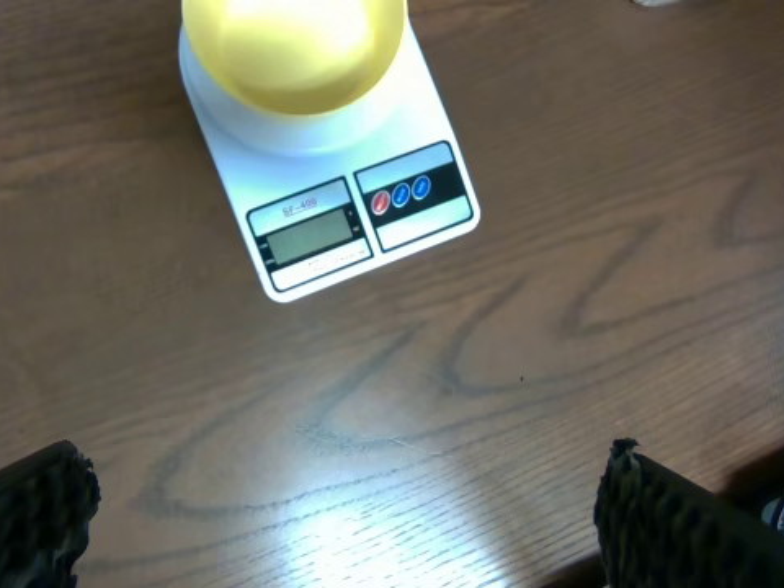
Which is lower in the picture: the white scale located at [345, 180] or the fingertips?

the fingertips

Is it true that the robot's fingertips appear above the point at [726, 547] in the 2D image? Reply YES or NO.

YES

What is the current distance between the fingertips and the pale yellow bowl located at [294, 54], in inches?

11.4 inches

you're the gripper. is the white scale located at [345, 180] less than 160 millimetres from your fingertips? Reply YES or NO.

NO

